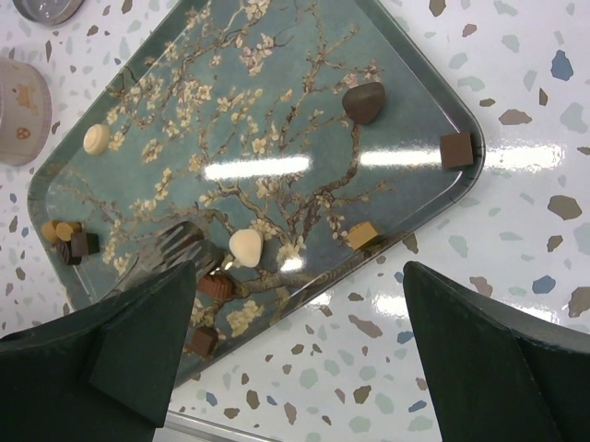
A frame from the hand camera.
What's the minimum gripper opening that fits around the dark heart @ (363, 101)?
=> 0.031m.
Which of the two, the brown square @ (455, 146) or the tray @ (234, 137), is further from the camera?
=> The tray.
What's the depth of the dark heart @ (363, 101) in this frame?
=> 0.274m.
What's the as-the-crow-flies distance from the tray @ (234, 137) to the dark heart @ (363, 101)?
=> 0.131m.
